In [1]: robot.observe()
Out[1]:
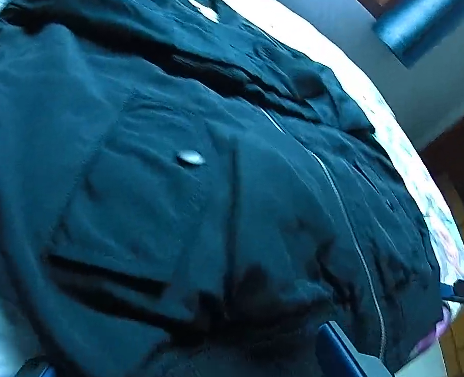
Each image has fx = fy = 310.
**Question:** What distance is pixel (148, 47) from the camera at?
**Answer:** 23.6 centimeters

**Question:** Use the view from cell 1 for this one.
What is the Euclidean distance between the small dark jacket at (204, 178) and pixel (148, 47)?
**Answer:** 15.1 centimeters

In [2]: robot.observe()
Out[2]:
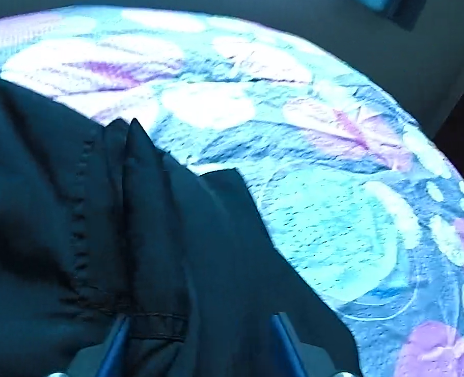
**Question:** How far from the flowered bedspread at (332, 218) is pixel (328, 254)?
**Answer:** 4.0 centimeters

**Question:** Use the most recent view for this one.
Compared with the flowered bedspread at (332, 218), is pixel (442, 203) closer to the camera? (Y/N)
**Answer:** N

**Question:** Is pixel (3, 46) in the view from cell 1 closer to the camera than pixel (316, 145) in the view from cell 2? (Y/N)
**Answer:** Y

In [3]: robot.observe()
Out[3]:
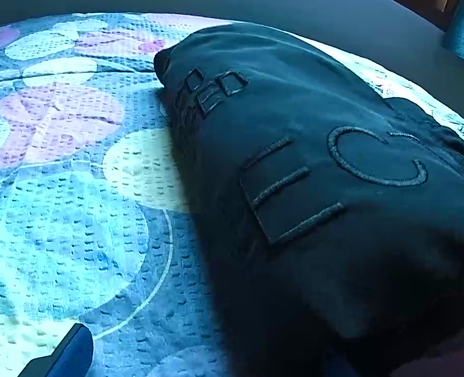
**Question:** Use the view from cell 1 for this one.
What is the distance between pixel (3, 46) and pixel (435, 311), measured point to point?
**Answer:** 45.6 centimeters

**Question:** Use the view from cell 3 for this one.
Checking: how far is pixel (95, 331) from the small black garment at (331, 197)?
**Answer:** 11.1 centimeters

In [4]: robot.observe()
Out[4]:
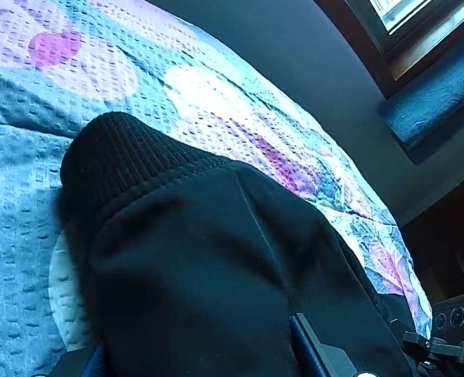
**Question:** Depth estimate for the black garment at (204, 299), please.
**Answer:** 8.0 centimeters

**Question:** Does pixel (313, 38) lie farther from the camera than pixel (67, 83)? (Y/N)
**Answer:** Y

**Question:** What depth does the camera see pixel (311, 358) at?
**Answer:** 7.8 centimeters

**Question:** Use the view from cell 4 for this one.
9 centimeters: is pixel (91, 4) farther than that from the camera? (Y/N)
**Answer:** Y

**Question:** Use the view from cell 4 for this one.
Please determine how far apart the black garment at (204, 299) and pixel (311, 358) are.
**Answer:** 3.6 centimeters

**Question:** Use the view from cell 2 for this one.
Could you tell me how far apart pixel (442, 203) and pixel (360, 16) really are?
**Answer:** 85.6 centimeters

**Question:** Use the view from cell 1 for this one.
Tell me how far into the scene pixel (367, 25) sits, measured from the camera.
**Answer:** 118.9 centimeters

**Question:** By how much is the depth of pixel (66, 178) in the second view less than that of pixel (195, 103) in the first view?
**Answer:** 7.8 centimeters

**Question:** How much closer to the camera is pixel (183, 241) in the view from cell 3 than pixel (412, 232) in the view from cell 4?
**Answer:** 181.5 centimeters

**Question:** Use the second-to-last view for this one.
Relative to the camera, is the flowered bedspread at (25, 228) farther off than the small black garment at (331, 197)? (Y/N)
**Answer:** Y

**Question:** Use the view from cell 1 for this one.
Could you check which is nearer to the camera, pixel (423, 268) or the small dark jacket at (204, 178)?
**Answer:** The small dark jacket at (204, 178)

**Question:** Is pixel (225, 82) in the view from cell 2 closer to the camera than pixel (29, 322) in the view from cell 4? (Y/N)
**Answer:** N

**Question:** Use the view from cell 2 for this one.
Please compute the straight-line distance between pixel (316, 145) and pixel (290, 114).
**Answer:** 5.5 centimeters

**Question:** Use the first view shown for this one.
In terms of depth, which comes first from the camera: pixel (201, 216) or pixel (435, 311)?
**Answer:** Pixel (201, 216)

